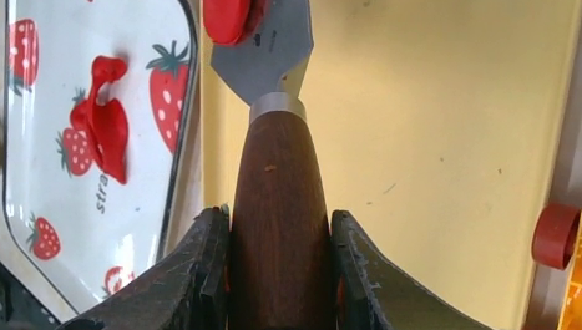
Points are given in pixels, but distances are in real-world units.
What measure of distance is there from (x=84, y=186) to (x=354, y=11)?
0.336 metres

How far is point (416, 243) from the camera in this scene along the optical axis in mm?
290

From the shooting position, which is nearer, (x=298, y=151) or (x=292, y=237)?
(x=292, y=237)

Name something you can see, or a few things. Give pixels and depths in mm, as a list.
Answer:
- handle (278, 179): 139 mm

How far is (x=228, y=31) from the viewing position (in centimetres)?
23.0

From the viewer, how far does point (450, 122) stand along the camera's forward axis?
0.263 meters

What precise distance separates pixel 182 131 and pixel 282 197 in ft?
0.880

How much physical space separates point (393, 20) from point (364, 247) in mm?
186

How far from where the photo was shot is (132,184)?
1.489ft

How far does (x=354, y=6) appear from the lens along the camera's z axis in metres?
0.282

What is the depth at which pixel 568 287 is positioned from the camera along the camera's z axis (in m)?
0.220

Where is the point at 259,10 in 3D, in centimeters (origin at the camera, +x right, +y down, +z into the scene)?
(-1.3, -6.4, 22.0)

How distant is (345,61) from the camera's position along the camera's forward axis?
294 millimetres

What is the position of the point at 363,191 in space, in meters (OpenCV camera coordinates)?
(0.041, 0.015, 0.306)

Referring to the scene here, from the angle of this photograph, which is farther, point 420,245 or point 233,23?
point 420,245

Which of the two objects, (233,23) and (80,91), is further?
(80,91)

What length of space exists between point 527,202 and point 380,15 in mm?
116

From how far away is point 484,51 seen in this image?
9.62 inches
